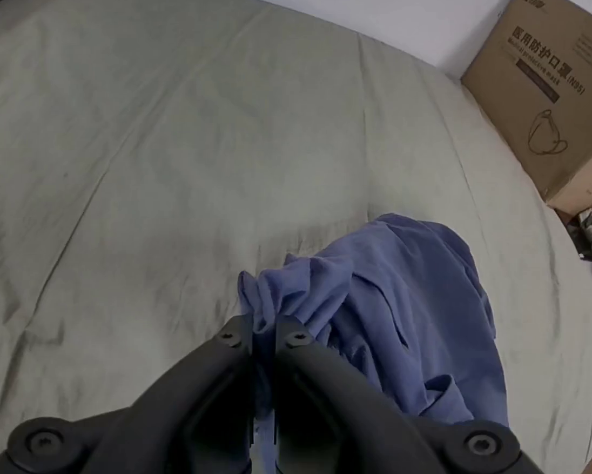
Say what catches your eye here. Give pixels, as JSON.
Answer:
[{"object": "shirt", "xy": [379, 307]}, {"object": "large cardboard box", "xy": [576, 100]}]

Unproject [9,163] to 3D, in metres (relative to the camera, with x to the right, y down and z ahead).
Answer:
(-0.279, -0.059, 0.204)

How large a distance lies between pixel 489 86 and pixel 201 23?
3.094ft

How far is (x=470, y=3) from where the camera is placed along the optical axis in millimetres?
707

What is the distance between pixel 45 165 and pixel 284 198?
0.810 feet

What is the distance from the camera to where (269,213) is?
0.298m

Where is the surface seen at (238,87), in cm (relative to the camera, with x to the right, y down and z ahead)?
(-7.9, -20.9, 39.0)

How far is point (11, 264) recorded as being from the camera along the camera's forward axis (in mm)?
171

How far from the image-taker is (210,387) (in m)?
0.071

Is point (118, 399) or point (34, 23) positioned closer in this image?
point (118, 399)

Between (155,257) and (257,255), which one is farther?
(257,255)

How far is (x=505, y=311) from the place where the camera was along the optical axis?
358 millimetres

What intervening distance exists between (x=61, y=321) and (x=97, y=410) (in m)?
0.069

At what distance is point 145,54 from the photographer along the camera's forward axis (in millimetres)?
362

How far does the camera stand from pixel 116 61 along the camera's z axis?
0.332 m

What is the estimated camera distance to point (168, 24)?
0.435 metres

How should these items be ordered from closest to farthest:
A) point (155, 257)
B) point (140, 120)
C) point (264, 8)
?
point (155, 257)
point (140, 120)
point (264, 8)
